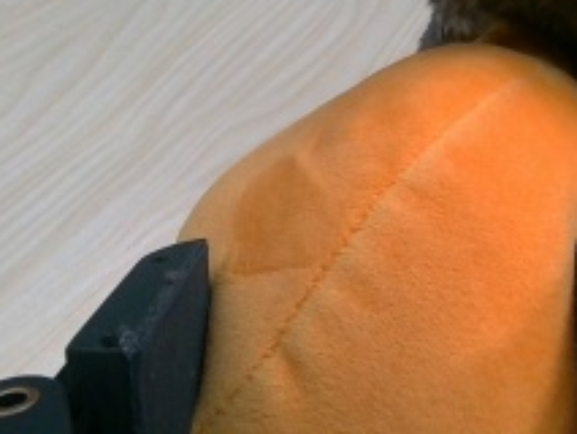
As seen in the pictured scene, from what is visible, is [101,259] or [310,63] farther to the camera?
[310,63]

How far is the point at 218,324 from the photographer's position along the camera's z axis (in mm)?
89

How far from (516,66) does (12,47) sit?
0.28 m

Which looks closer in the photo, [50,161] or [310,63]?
[50,161]

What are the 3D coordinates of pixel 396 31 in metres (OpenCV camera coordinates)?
(0.067, -0.114, 0.362)

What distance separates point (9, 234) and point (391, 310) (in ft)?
0.62

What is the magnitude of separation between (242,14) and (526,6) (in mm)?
265

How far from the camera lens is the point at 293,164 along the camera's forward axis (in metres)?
0.09

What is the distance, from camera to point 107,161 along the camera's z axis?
0.853ft

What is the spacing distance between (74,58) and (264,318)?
27.1 centimetres

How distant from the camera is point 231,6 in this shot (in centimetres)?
36.6

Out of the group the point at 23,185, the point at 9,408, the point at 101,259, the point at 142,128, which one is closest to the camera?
the point at 9,408

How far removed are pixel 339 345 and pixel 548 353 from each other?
29 millimetres

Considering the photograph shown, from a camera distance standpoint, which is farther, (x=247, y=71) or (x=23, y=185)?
(x=247, y=71)

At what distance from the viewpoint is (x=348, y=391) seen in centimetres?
7.6

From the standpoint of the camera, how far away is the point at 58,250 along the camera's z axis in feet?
0.73

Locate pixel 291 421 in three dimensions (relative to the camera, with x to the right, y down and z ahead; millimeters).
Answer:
(0, 27, 77)

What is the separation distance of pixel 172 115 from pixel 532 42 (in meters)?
0.20

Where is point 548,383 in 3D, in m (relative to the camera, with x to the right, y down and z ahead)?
(0.036, 0.023, 0.078)

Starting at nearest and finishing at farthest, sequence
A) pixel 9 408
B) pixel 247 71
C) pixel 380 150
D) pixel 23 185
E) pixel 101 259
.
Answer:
pixel 9 408 → pixel 380 150 → pixel 101 259 → pixel 23 185 → pixel 247 71

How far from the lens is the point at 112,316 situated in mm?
73

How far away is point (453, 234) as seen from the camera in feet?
0.26

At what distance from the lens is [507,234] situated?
0.266 ft
